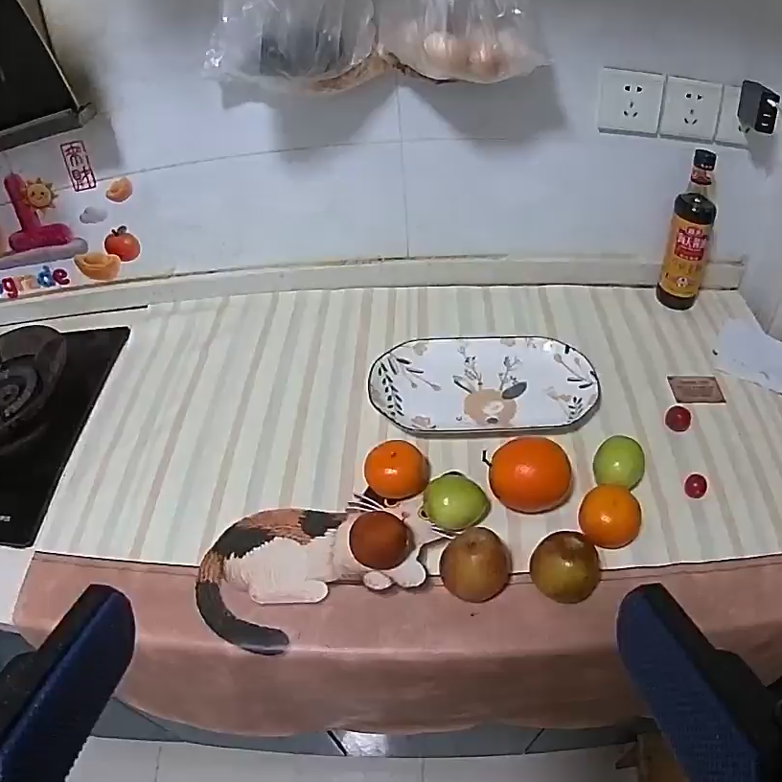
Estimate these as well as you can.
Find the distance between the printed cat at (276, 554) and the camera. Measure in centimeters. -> 58.0 centimeters
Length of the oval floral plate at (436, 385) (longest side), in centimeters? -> 27.7 centimeters
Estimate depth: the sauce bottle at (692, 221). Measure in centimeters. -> 68.8 centimeters
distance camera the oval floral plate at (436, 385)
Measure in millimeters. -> 712 millimeters
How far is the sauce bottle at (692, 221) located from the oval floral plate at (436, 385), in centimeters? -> 42.6 centimeters
